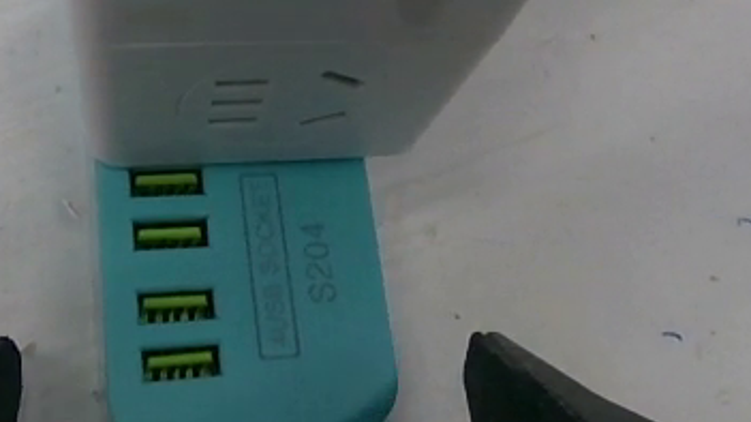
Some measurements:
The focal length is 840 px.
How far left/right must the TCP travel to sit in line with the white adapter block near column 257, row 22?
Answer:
0.4 centimetres to the right
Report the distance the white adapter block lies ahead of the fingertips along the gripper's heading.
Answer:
0.5 centimetres
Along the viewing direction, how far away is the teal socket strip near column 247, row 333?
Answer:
13.8 centimetres
